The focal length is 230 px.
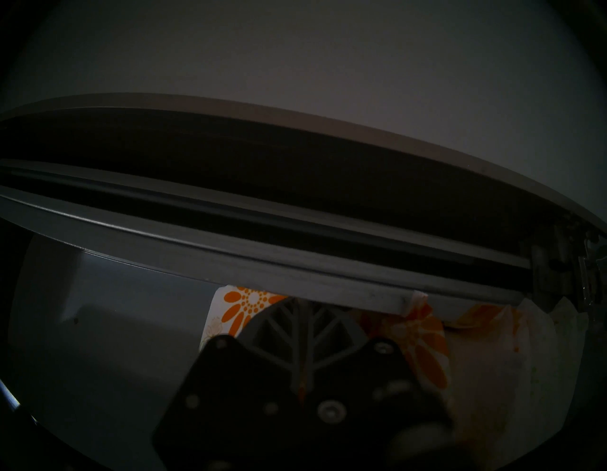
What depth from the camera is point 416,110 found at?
7.64 inches

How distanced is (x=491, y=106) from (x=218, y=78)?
0.293 metres

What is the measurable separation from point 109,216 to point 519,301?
0.207 meters

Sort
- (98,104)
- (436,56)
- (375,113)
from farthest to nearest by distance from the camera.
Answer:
(436,56) > (375,113) > (98,104)

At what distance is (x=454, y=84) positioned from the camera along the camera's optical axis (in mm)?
226

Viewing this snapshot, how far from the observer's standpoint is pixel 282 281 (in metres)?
0.095

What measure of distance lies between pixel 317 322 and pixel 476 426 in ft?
0.229

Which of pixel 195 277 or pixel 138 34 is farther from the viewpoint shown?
pixel 138 34

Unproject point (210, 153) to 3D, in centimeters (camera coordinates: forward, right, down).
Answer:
(10.0, -4.2, -3.7)

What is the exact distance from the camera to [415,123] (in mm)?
186

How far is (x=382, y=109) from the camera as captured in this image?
0.189 m

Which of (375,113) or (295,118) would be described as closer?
(295,118)

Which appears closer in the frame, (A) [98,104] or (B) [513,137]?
(A) [98,104]

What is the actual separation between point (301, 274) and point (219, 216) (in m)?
0.047

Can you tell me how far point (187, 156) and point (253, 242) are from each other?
5.1 centimetres

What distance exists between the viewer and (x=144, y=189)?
0.103m

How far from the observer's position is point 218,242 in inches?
3.86

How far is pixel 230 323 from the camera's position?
0.137 meters

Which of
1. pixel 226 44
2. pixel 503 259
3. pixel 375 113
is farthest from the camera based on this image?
pixel 226 44

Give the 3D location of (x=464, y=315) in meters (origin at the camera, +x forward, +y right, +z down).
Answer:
(0.086, 0.066, 0.032)

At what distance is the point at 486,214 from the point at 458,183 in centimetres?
2.9

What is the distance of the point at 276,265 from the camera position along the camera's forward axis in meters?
0.098

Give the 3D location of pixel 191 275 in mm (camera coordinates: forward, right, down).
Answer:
(92, -46, 16)
